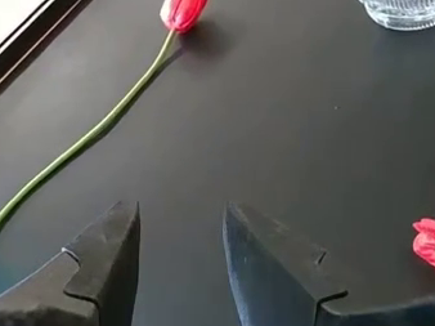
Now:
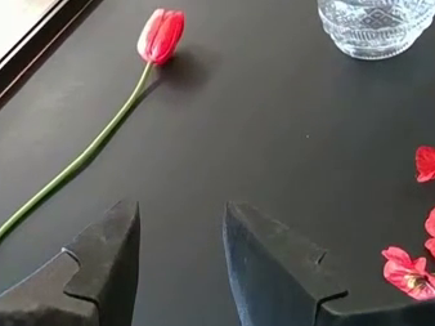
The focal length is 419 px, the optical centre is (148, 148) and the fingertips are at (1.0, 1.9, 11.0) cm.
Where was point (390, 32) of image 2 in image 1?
[430, 0]
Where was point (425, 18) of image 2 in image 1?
out of view
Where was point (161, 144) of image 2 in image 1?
[182, 114]
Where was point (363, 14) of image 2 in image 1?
out of view
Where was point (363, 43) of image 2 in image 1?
[400, 11]
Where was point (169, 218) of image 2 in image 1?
[178, 201]
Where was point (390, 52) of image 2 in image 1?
[427, 22]
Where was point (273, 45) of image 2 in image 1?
[302, 14]
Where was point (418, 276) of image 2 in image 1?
out of view
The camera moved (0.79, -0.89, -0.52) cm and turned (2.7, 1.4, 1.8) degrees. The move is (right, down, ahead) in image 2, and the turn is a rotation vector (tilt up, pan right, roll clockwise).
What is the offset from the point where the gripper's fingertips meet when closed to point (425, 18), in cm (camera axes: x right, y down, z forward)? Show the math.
In image 1: out of view, so can't triangulate
Estimated depth ≈ 25.8 cm
Right of the camera ≈ 17.3 cm
Down from the camera ≈ -8.1 cm
From the fingertips = (right, down, depth) − fingertips = (17.3, -8.1, 25.8) − (1.0, 1.9, 11.0) = (16.3, -10.0, 14.8) cm
Would closing now pinch that exact spot? no
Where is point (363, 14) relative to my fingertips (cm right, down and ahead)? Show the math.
In image 1: out of view, so can't triangulate
Estimated depth ≈ 25.6 cm
Right of the camera ≈ 13.3 cm
Down from the camera ≈ -8.2 cm
From the fingertips = (right, down, depth) − fingertips = (13.3, -8.2, 25.6) − (1.0, 1.9, 11.0) = (12.3, -10.1, 14.6) cm
Would closing now pinch that exact spot? no
